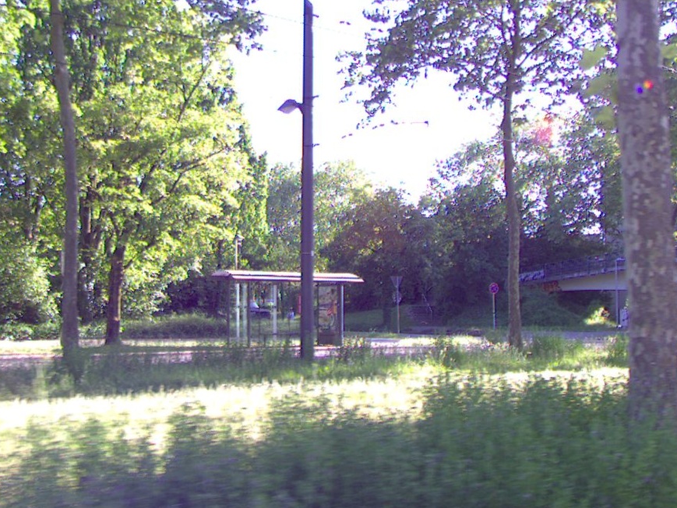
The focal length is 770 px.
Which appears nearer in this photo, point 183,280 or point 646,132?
point 646,132

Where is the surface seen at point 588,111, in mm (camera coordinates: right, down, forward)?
(1744, -962, 5847)

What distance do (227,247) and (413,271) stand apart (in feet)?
58.4

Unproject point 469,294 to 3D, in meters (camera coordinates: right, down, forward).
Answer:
(10.00, 3.07, 62.07)

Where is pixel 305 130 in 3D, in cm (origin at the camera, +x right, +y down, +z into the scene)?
(-82, -275, 1806)

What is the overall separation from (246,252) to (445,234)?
1839cm

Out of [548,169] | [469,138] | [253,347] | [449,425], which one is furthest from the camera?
[469,138]

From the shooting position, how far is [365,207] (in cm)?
5746

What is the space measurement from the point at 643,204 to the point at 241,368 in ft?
30.9

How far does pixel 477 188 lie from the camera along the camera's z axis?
61.0m

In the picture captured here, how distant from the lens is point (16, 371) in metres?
11.5

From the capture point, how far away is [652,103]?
555 cm

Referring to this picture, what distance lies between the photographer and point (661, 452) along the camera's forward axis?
4.08 meters

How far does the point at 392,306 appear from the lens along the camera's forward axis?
63356 mm

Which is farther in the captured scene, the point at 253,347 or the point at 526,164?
the point at 526,164

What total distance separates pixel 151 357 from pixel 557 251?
184 ft

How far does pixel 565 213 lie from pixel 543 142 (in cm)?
838

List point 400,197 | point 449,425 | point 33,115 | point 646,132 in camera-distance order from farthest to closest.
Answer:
point 400,197 → point 33,115 → point 646,132 → point 449,425

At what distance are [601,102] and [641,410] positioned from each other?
7.59ft

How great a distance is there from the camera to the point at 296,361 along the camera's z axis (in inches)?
605

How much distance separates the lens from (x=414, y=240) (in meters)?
50.0

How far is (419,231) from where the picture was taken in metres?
50.8
